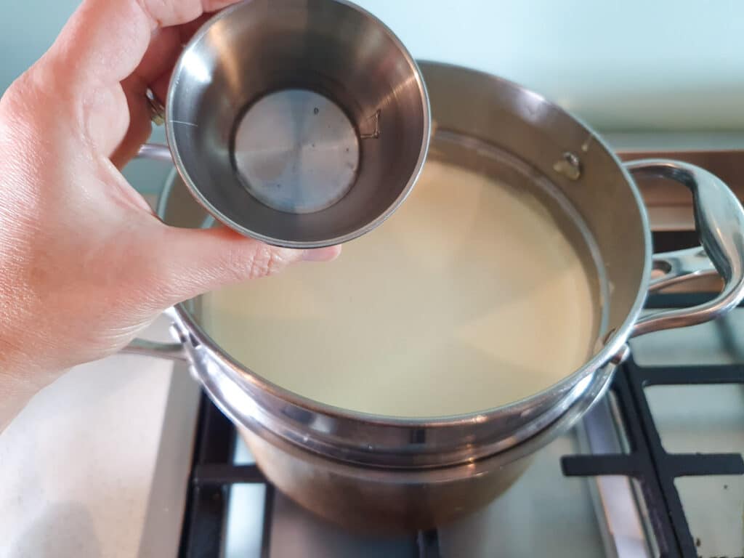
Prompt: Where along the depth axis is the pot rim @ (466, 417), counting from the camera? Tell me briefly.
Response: It's about 41.0 centimeters away.

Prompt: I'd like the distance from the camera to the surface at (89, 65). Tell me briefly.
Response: It's about 42.9 centimeters away.

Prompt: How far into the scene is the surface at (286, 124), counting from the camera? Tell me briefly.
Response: The camera is 51.5 centimeters from the surface at (286, 124).

